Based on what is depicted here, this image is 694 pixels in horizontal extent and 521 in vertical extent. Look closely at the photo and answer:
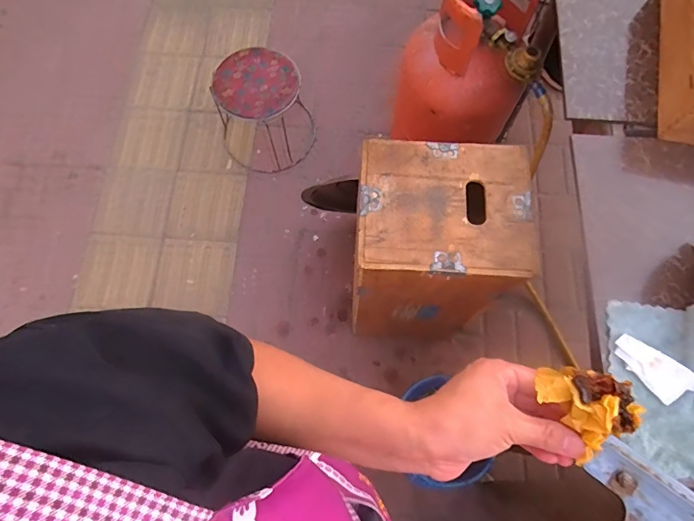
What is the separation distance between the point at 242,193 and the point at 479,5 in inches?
36.77

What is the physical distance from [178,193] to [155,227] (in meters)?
0.140

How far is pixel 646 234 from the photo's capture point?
26.30 inches

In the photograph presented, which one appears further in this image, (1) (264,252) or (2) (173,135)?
(2) (173,135)

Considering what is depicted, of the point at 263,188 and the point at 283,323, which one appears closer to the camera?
the point at 283,323

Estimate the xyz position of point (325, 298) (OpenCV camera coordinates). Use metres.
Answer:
(-0.071, 0.121, 1.384)

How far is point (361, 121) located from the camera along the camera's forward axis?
5.383ft

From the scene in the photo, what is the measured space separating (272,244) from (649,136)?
1.067m

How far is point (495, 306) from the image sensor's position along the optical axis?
54.47 inches

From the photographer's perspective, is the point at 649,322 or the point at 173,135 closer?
the point at 649,322

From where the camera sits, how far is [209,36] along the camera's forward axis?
1688 millimetres

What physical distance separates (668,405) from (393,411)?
0.477 m

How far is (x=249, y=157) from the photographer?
152.3 centimetres

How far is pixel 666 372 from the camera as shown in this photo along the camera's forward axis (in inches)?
22.57

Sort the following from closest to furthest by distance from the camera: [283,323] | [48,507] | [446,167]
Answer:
[48,507], [446,167], [283,323]

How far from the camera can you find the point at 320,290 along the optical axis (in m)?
1.393

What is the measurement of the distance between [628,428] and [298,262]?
120.0cm

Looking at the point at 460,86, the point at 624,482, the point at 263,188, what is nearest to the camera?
the point at 624,482

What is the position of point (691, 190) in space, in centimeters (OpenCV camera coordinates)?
(55.6, -11.3, 69.1)

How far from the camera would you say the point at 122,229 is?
142.1cm

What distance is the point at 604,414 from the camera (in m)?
0.280

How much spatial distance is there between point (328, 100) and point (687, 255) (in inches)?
50.31

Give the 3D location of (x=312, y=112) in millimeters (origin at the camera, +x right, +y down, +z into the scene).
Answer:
(-129, -546, 1581)
